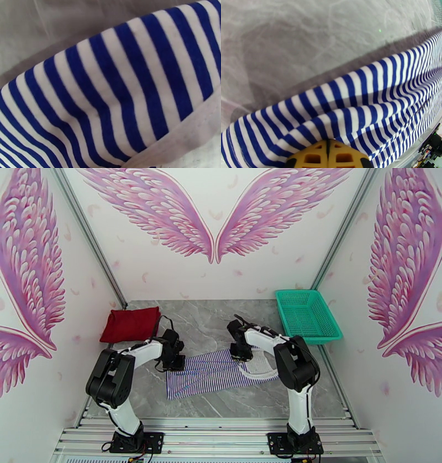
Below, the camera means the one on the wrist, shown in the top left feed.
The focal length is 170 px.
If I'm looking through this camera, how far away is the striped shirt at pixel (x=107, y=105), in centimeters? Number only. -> 6.7
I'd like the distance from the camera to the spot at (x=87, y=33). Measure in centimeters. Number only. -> 6.4
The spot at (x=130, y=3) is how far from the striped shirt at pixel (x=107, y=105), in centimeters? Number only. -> 4.0
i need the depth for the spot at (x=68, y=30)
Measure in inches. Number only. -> 2.5
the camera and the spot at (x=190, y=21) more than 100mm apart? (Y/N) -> N
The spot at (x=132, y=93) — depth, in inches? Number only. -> 2.6
